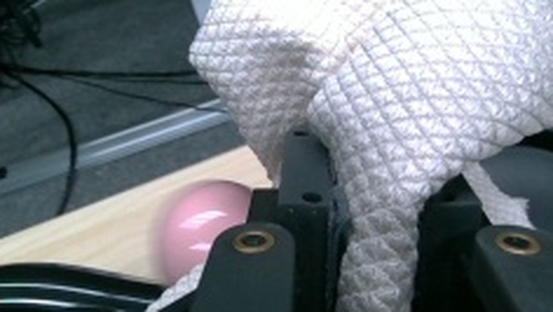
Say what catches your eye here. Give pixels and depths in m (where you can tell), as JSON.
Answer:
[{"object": "pink ball", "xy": [205, 228]}, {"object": "white cloth", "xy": [392, 69], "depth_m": 0.088}]

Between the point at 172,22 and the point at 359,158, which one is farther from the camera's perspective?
the point at 172,22

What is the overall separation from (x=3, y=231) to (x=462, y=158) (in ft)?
4.320

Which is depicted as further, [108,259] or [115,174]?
[115,174]

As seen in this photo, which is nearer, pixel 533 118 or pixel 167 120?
pixel 533 118

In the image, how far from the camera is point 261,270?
0.223 ft

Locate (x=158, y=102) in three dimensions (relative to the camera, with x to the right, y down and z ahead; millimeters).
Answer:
(-314, -145, 1384)

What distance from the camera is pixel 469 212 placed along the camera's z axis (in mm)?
79

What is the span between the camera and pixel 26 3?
1721mm

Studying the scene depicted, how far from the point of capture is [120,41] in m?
1.554

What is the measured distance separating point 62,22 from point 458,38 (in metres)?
1.753

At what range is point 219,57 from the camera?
118 millimetres

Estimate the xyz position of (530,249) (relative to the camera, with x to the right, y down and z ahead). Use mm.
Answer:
(37, 14, 71)

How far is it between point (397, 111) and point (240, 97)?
0.151ft

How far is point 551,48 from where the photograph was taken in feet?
0.287

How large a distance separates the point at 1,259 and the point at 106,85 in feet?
3.548

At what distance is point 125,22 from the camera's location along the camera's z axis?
1599 millimetres

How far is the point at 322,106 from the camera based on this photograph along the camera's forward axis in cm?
9.5
